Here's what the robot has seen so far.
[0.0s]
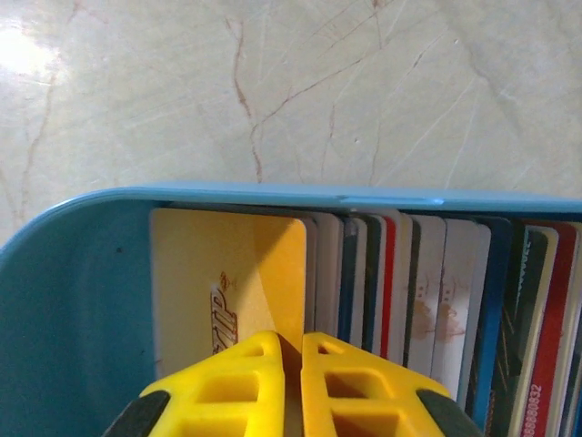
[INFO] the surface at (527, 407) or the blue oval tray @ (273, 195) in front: the blue oval tray @ (273, 195)
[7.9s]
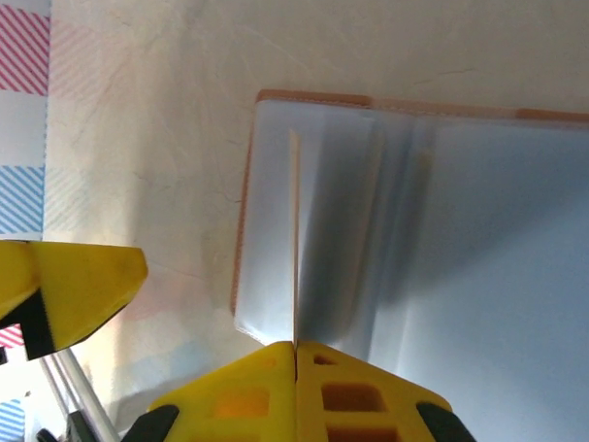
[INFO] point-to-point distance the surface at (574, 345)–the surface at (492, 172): 42 millimetres
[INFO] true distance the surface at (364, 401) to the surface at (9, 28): 526 millimetres
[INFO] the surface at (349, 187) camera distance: 121 millimetres
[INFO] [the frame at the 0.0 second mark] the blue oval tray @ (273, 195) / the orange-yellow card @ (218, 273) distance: 33 millimetres
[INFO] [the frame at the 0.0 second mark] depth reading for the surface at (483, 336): 107 millimetres
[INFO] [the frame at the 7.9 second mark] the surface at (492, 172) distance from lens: 93 millimetres
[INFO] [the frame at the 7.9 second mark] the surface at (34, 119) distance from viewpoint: 450 millimetres
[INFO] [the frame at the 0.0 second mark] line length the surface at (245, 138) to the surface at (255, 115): 8 millimetres
